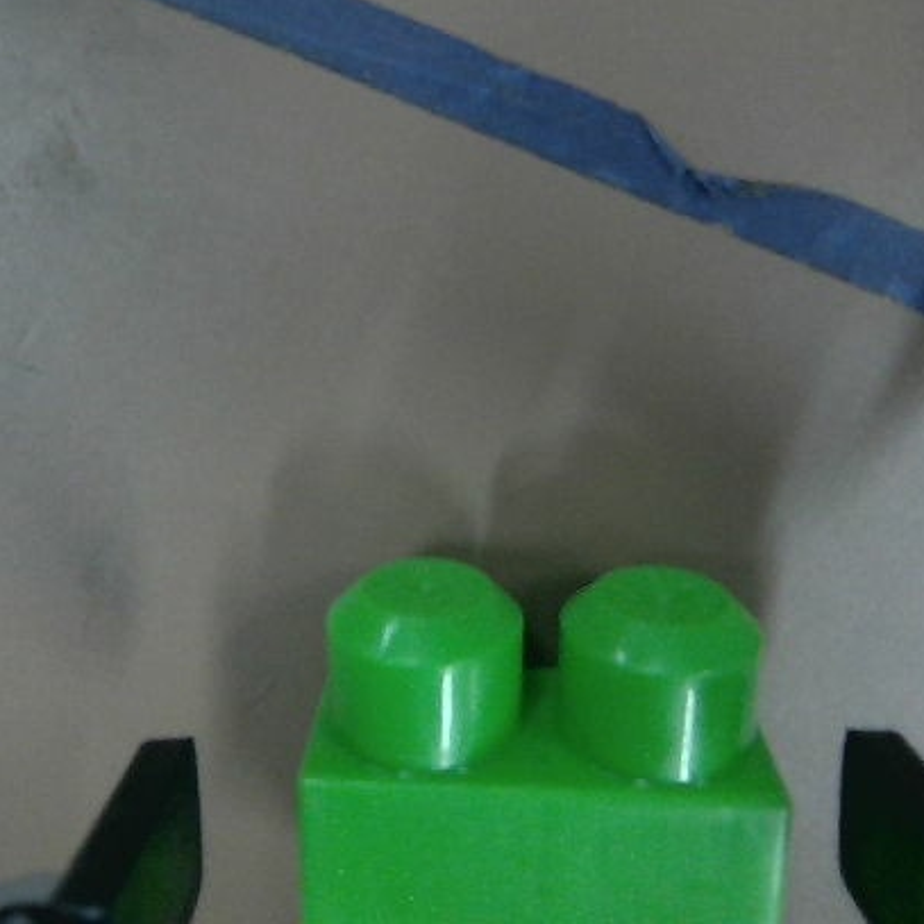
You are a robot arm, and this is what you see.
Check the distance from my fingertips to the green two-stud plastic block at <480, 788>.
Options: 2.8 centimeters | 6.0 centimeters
2.8 centimeters
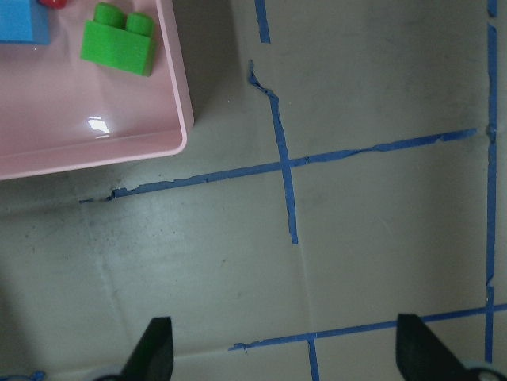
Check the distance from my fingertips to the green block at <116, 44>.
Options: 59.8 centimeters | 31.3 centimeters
31.3 centimeters
